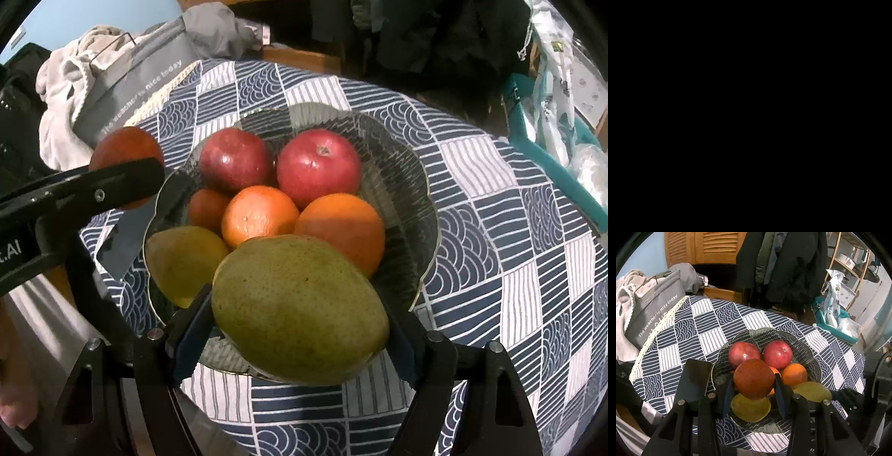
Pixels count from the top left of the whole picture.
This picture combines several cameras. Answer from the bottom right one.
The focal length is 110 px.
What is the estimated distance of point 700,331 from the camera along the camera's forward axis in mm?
288

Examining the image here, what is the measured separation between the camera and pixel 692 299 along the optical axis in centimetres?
33.1

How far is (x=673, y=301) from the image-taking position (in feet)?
1.02

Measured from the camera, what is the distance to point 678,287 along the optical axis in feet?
0.99

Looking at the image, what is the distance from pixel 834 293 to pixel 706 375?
0.62m

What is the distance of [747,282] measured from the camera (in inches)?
18.40

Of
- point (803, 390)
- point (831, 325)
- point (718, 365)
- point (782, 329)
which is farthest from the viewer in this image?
point (831, 325)

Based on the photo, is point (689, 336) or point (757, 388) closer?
point (757, 388)

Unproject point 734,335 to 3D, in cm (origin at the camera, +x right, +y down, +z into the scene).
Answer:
(-5.3, -3.5, 29.8)

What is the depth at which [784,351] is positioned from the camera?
222 mm

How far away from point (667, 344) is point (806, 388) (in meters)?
0.36

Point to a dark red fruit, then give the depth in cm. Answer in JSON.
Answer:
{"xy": [754, 378], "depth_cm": 9.8}

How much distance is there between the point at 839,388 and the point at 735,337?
14.48 inches

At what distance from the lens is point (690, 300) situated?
32.8cm

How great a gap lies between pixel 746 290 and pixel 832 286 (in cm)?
53.5

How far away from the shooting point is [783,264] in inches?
12.85

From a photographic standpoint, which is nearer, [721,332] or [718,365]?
[718,365]

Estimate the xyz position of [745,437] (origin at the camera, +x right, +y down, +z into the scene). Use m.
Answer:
(-0.016, 0.180, 0.157)
